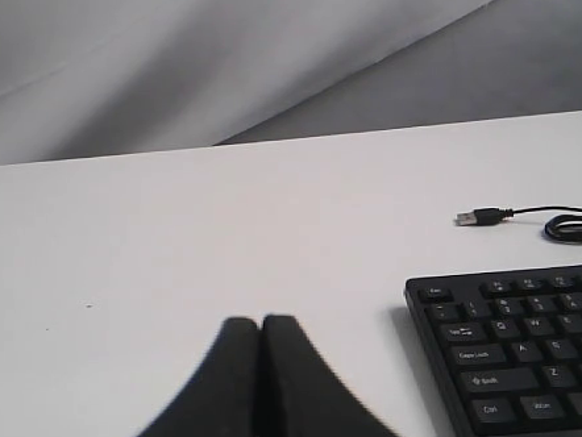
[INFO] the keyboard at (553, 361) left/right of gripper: right
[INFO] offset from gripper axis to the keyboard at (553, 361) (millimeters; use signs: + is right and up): (162, -128)
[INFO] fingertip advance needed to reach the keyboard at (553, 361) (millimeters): 207
